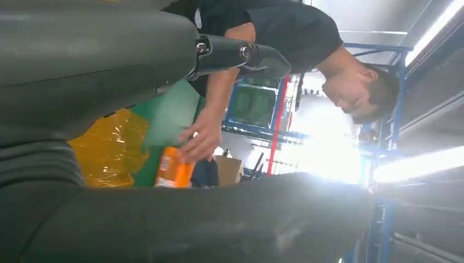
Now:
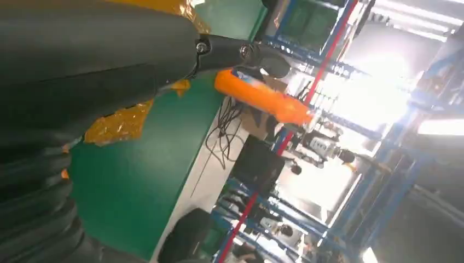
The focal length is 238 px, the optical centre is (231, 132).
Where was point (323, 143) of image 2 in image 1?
hidden
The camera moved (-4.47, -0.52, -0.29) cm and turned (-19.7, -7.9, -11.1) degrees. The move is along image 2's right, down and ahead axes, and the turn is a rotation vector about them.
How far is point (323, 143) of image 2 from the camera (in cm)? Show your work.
Same point in image 1: hidden, so can't triangulate
Depth ≈ 337.5 cm
